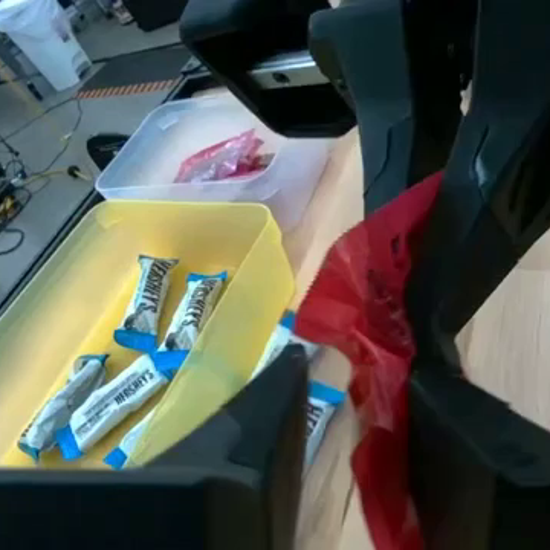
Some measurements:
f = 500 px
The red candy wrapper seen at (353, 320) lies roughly 2.1 cm from the fingertips.
